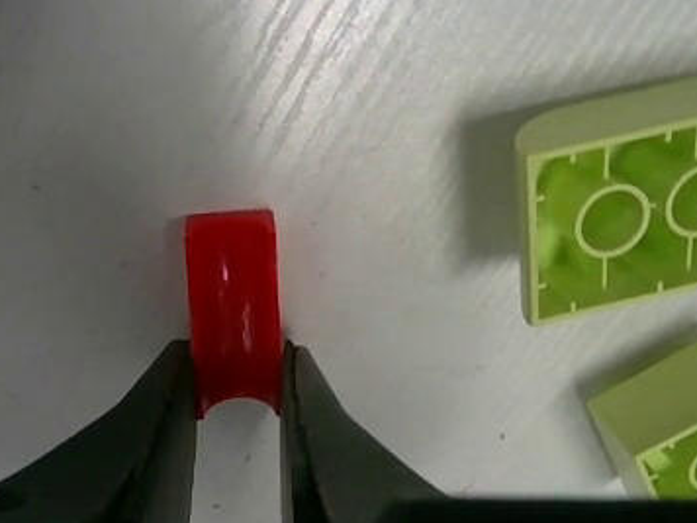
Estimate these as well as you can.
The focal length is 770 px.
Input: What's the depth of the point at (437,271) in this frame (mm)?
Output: The range from the camera to the point at (437,271) is 153 millimeters.
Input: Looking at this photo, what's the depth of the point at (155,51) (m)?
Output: In this image, the depth of the point at (155,51) is roughly 0.123 meters.
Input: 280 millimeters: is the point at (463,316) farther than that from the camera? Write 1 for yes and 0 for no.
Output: 0
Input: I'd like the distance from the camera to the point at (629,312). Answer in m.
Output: The point at (629,312) appears at a camera distance of 0.168 meters.
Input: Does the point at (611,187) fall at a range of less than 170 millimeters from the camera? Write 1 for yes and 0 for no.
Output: 1
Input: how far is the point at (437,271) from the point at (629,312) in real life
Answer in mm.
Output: The real-world distance between the point at (629,312) and the point at (437,271) is approximately 46 millimeters.
